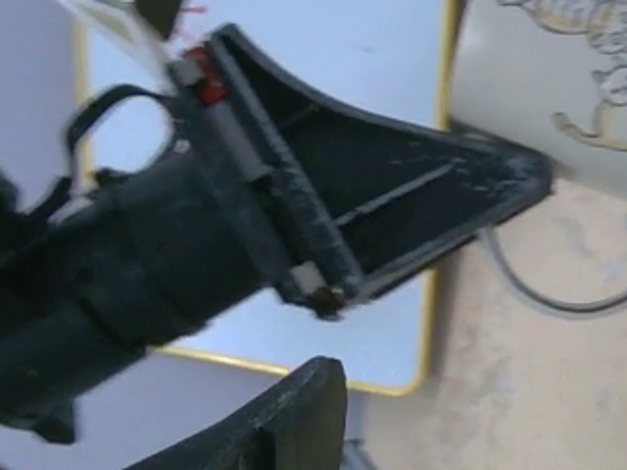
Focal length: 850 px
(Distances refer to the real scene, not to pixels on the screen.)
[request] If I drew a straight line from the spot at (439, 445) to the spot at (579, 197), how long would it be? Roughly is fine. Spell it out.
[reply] Two hundred forty-seven millimetres
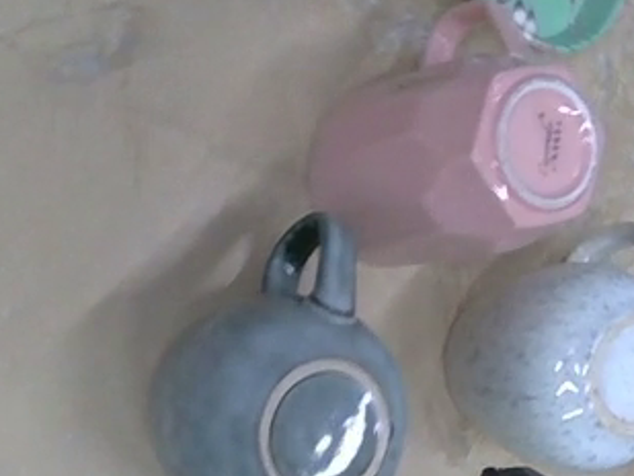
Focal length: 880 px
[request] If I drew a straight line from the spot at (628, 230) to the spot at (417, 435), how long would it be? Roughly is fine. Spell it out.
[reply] One hundred forty-seven millimetres
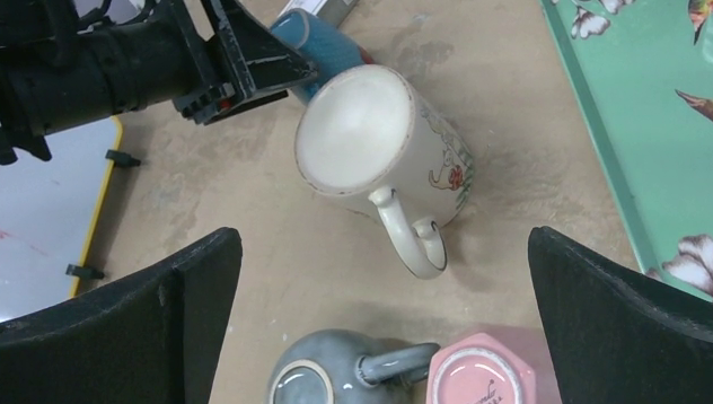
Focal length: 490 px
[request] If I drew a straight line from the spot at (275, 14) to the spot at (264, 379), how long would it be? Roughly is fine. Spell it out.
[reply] Four hundred thirty-one millimetres
